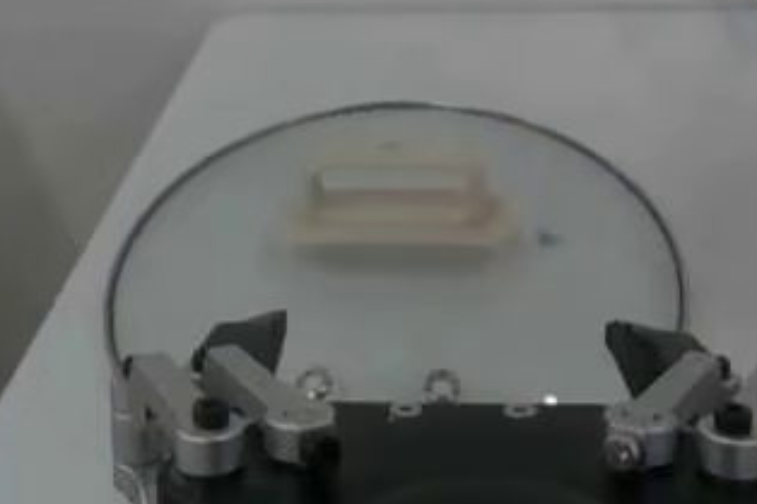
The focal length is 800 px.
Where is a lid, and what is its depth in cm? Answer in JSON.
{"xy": [454, 244], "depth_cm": 36.1}
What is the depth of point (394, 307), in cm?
36.7
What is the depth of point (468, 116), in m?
0.49
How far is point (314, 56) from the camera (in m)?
0.57
